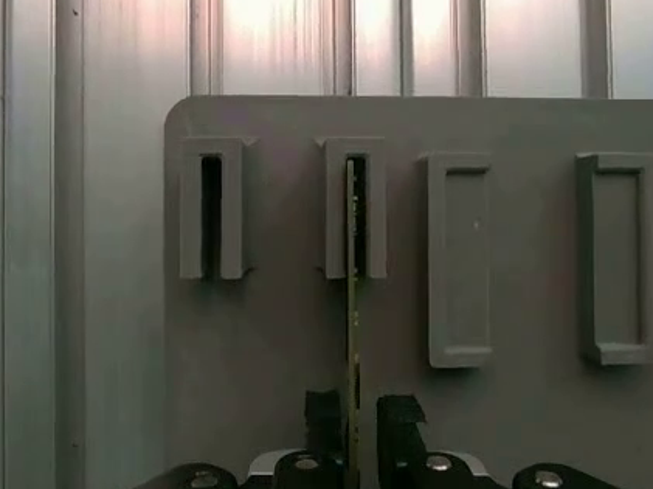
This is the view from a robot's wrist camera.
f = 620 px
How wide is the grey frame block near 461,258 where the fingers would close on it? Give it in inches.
Around 0.7 inches, I'd say.
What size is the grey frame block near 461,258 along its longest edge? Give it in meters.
Roughly 0.057 meters at its longest.
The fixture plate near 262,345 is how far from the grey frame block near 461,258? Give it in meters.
About 0.061 meters apart.
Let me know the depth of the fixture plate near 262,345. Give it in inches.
6.9 inches or so.
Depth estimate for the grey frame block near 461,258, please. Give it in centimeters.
It's 16.9 centimeters away.
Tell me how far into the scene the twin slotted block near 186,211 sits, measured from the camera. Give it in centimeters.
Around 15.6 centimeters.
